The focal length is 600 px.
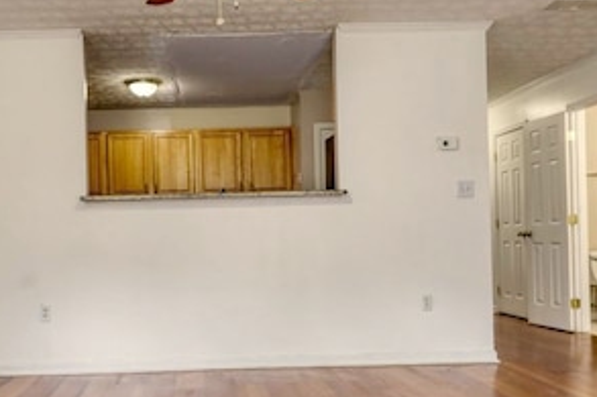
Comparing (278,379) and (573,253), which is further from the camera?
(573,253)

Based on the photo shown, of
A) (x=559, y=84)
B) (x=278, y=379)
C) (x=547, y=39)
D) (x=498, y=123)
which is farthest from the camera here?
(x=498, y=123)

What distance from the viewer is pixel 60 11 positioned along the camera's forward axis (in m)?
3.68

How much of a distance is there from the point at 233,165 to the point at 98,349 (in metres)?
3.27

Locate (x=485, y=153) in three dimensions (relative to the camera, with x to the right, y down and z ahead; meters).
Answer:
(1.27, -0.30, 4.51)

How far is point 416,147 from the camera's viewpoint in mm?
4426

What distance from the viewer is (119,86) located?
5700mm

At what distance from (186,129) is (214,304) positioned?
3.23 m

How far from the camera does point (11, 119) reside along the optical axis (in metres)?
3.96

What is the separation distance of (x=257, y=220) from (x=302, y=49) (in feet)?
5.12

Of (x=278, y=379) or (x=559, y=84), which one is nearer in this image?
(x=278, y=379)

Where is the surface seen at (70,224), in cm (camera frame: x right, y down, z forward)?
(-159, 18, 400)

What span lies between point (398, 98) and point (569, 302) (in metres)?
2.80

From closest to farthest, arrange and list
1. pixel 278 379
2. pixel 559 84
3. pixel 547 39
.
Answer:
pixel 278 379 < pixel 547 39 < pixel 559 84

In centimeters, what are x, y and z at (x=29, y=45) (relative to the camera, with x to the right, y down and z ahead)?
(-187, -106, 400)

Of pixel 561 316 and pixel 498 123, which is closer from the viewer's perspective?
pixel 561 316

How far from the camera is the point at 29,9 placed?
360 centimetres

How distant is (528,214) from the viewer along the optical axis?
653 centimetres

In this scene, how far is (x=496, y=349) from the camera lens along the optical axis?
4854mm

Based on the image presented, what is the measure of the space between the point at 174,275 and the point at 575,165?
12.6ft

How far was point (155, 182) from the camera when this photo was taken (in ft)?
21.9

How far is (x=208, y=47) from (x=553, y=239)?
12.1 ft

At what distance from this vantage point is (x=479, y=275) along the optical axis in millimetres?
4443
